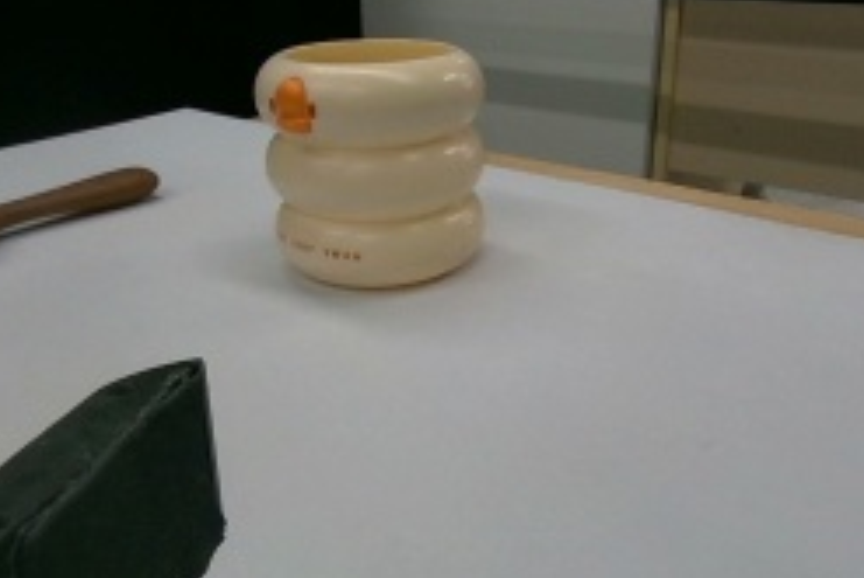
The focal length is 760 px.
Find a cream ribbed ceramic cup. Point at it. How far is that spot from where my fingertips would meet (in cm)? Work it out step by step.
Where the fingertips would meet: pixel (544, 387), depth ~ 11.2 cm
Cream ribbed ceramic cup: pixel (369, 103), depth ~ 30.9 cm
Forward = object depth - fingertip depth = 30.9 - 11.2 = 19.7 cm
Right of the fingertips ~ -5.6 cm
Down from the fingertips ~ -10.4 cm
Straight-line distance = sqrt(forward**2 + right**2 + down**2) = sqrt(19.7**2 + (-5.6)**2 + (-10.4)**2) = 23.0 cm
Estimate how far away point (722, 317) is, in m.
0.326
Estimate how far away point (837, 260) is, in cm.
37.9
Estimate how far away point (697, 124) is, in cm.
148.6
